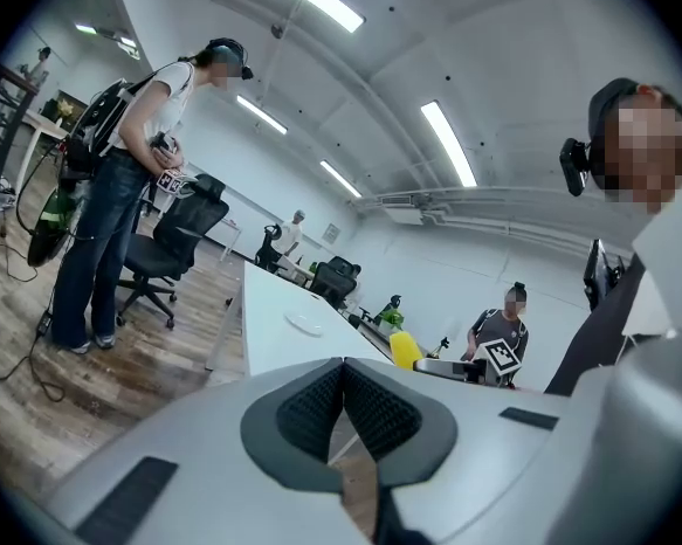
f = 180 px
### Distance between the spot at pixel (341, 299) and the spot at pixel (415, 303) please
(in m)
roughly 1.75 m

### camera to the spot at pixel (243, 309) distance pls
(in m)
roughly 0.47 m

### How far does the camera sit from the spot at pixel (441, 278) (m)?
roughly 3.00 m

### Is the spot at pixel (413, 147) more distant from the camera than 1 m? Reply YES or NO.
YES

### Give me the range from the camera to the spot at pixel (363, 269). (in m)
roughly 4.64 m

### Find the depth of the spot at pixel (353, 303). (in m)
roughly 3.56 m

### Could you work out the distance between the spot at pixel (441, 278) and the spot at pixel (243, 309) (m)?
roughly 3.30 m

### From the camera's point of view, is the spot at pixel (341, 299) or the spot at pixel (415, 303) farther away?
the spot at pixel (415, 303)

